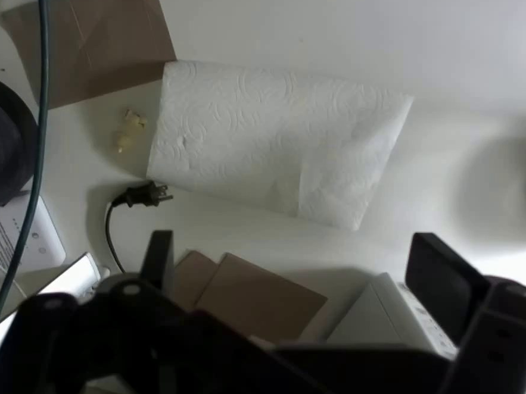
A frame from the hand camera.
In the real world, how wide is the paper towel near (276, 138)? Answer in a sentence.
It's about 0.163 m across.

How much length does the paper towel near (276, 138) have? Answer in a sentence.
I make the paper towel near (276, 138) about 0.272 m.

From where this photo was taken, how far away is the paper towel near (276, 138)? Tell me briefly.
Roughly 0.491 m.

